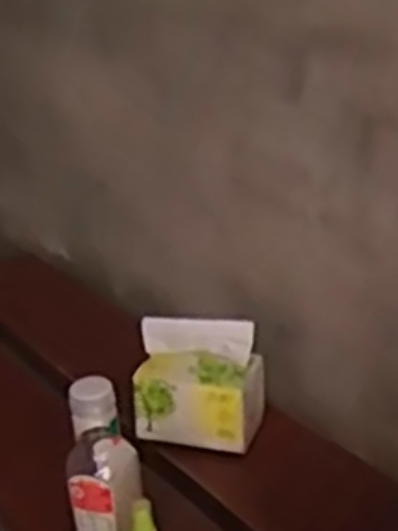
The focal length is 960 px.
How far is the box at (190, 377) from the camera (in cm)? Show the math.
Opposite edges: (200, 318), (200, 448)
Physical span ~ 15.0 cm
Span in pixels = 448 - 318 = 130 px
Depth = focal length * physical span / span in pixels = 960 * 15.0 / 130 = 110.8 cm
